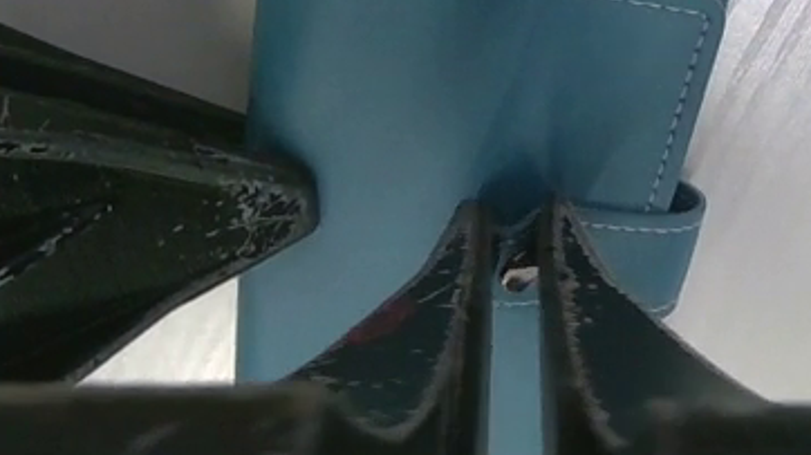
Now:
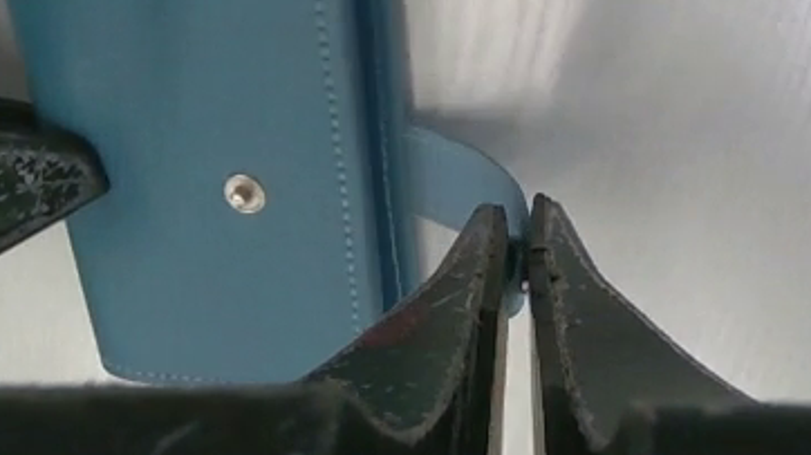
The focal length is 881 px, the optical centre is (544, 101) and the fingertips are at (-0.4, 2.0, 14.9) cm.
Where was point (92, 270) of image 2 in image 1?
[257, 314]
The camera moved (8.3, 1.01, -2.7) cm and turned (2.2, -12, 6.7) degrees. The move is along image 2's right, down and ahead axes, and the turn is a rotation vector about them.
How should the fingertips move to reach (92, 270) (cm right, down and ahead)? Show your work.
In image 1: (257, 314)
Lens distortion: small
Without the rotation = (257, 314) rotated by (-2.2, 12, -6.7) degrees = (476, 361)
Parallax in x = 476 - 92 = 384 px
Pixels from centre = 476 - 544 = -68 px
Depth = (focal length × move right - pixels from centre × move ahead) / parallax = (881 × 8.3 - (-68) × (-2.7)) / 384 = (7312.3 - 183.6) / 384 = 7128.7 / 384 = 18.6 cm
Right of the camera = (x - centre x) × depth / focal length = (92 - 544) × 18.6 / 881 = -9.5 cm
Down from the camera = (y - centre y) × depth / focal length = (270 - 101) × 18.6 / 881 = 3.6 cm
From the fingertips = (right, down, depth) - fingertips = (-9.5, 3.6, 18.6) - (-0.4, 2.0, 14.9) = (-9.1, 1.6, 3.7) cm
Between the fingers? no
